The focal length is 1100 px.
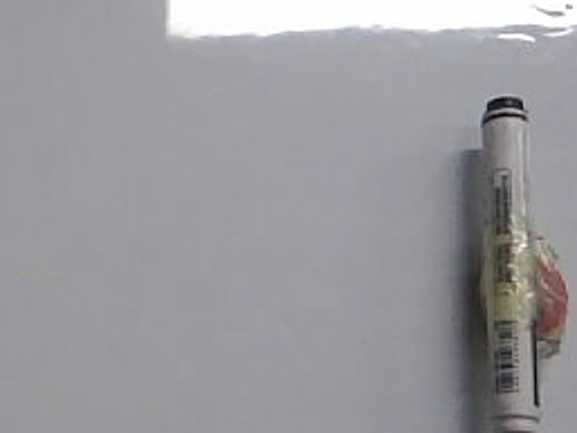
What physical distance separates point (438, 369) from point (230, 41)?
13.9cm

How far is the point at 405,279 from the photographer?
1.252 feet

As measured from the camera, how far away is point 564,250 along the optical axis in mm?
396

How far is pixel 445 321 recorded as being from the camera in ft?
1.241

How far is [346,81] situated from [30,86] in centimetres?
11.4

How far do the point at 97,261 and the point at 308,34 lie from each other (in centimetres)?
11.8

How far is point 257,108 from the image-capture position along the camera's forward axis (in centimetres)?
39.8

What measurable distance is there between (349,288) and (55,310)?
9.9cm

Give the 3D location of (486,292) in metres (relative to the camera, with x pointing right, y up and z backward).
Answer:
(0.063, -0.025, -0.365)

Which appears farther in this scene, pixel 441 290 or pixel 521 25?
pixel 521 25

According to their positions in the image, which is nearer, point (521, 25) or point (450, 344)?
point (450, 344)

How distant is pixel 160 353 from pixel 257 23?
13.1 centimetres

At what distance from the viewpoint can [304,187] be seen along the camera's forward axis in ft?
1.275

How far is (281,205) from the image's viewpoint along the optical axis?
38.5 cm

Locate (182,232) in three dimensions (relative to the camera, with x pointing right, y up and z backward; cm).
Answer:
(-3.6, -0.5, -37.5)

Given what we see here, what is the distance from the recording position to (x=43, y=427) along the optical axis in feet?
1.124

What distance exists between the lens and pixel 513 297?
0.357m

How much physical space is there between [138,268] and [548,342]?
136mm

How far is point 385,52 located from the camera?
41.5 centimetres

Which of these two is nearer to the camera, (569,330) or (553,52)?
(569,330)

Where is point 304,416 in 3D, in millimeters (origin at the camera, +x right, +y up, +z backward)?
(5, -65, -358)
